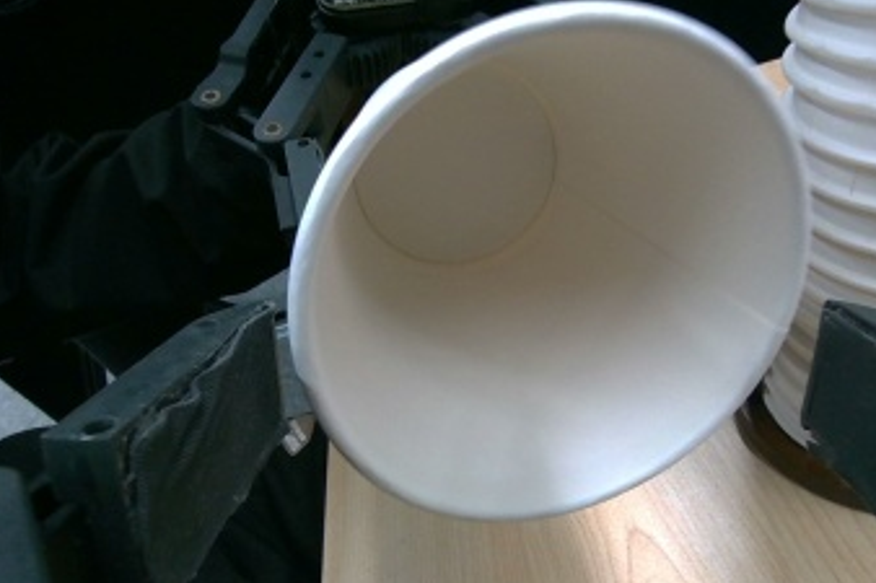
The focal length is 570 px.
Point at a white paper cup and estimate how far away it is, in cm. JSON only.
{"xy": [522, 374], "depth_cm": 12.9}
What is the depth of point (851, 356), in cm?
7.1
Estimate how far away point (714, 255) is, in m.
0.109
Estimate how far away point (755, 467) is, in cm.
23.3
